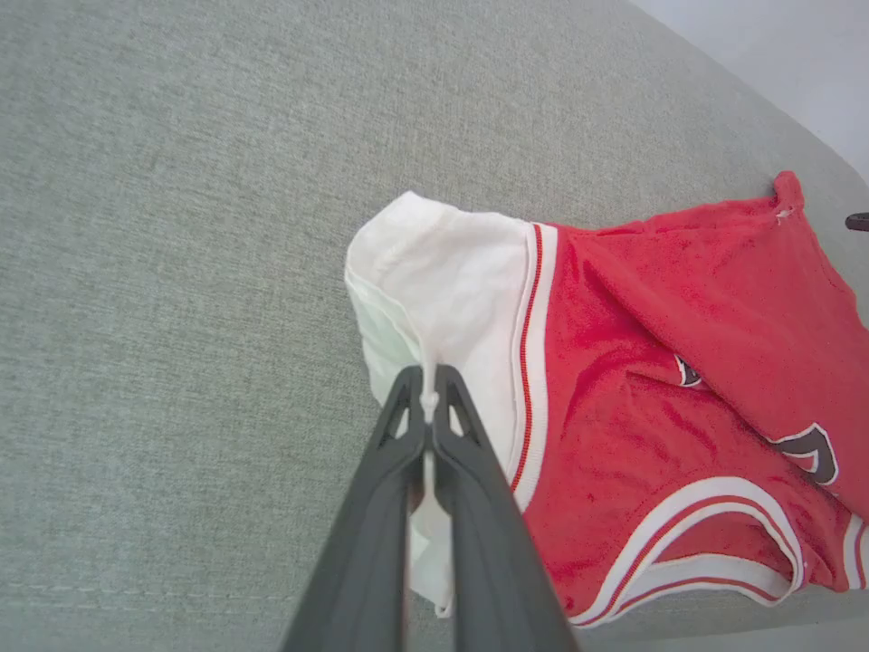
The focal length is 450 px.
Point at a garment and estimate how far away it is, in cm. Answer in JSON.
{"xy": [703, 410], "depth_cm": 23.9}
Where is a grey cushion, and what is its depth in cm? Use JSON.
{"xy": [140, 157], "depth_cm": 15.1}
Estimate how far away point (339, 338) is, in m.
0.168
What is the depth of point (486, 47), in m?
0.238
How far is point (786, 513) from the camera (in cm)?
25.1
